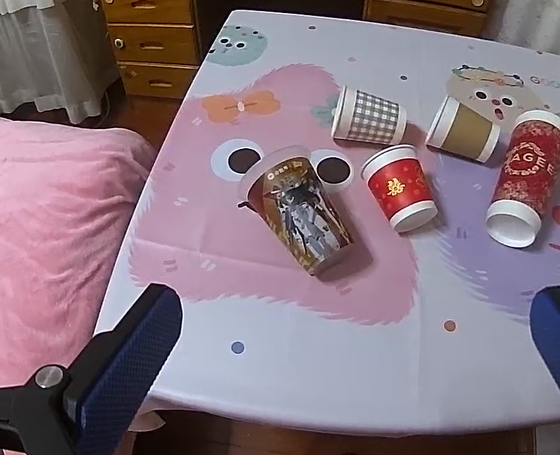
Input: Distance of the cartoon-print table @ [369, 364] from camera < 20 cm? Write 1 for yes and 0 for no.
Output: 0
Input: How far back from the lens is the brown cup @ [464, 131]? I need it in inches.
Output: It's 21.8 in away.
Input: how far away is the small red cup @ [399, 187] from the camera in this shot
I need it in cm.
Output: 49.4 cm.
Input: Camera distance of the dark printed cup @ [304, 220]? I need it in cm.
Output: 46.1 cm, roughly.
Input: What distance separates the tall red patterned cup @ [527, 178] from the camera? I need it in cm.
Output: About 47.3 cm from the camera.
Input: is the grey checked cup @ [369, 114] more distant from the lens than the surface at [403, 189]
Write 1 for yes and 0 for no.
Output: 1
